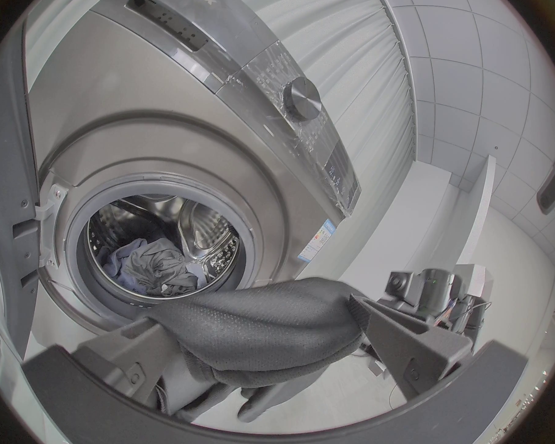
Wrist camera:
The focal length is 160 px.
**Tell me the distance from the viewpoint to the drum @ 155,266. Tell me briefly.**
I'd say 0.33 meters.

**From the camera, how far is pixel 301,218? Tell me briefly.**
0.30 meters or so.

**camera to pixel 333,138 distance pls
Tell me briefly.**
Pixel 333,138 sits about 0.26 meters away.

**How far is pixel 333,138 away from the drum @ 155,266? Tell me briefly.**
They're about 0.50 meters apart.

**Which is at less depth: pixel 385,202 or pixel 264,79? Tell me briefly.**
Pixel 264,79, I think.

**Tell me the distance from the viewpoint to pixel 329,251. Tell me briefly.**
Looks like 1.57 meters.

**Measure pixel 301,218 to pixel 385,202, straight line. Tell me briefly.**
Just about 2.25 meters.

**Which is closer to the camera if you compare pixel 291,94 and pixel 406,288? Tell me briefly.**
That would be pixel 406,288.

